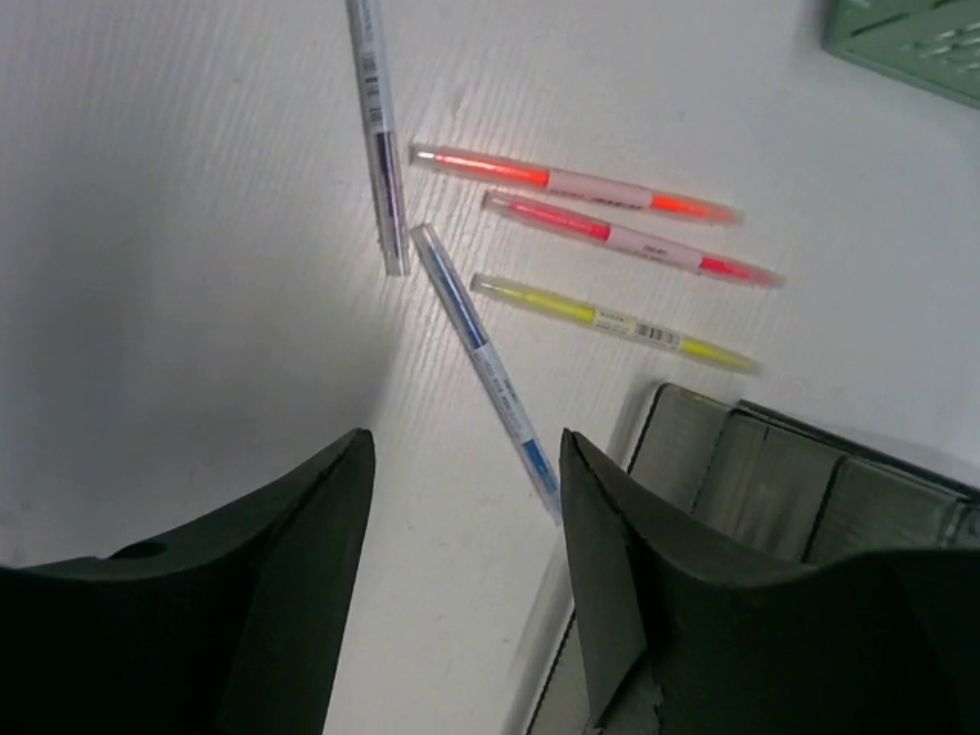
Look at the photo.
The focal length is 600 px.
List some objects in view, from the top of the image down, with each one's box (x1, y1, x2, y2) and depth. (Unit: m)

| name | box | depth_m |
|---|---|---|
| orange highlighter | [410, 144, 743, 225] | 0.231 |
| pink highlighter | [484, 191, 782, 286] | 0.246 |
| blue pen | [410, 224, 562, 525] | 0.239 |
| yellow highlighter | [472, 274, 760, 374] | 0.258 |

